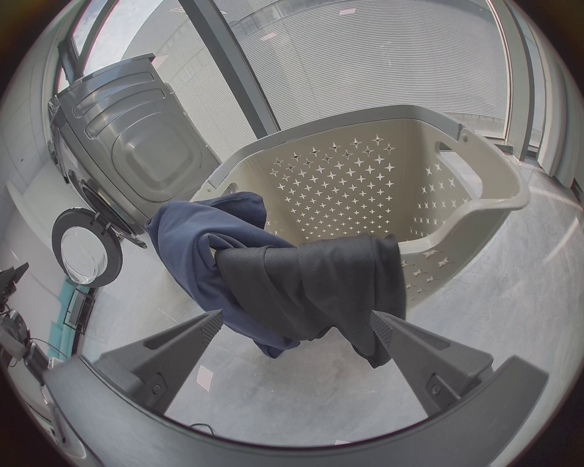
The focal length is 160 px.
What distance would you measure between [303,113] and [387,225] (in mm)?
723

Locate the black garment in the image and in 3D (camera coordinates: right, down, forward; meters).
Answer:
(317, 280), at (0.019, 0.035, 0.112)

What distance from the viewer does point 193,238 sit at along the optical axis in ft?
0.421

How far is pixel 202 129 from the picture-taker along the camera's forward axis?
33.21 inches

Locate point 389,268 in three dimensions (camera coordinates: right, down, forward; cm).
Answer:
(6.3, 2.3, 9.0)

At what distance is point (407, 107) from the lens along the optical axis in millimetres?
173

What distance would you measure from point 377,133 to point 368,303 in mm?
277

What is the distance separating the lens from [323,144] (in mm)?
274

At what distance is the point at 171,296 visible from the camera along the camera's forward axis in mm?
639

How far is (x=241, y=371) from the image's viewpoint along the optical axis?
33.5cm

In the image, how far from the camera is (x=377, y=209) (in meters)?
0.355

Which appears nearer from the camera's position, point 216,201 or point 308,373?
point 216,201

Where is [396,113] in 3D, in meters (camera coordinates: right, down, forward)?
(0.172, -0.198, 0.191)

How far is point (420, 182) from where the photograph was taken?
0.231 metres

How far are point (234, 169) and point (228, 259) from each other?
0.754ft

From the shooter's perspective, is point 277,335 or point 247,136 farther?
point 247,136

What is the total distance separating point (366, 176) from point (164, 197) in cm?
54.6

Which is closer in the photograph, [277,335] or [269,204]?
[277,335]
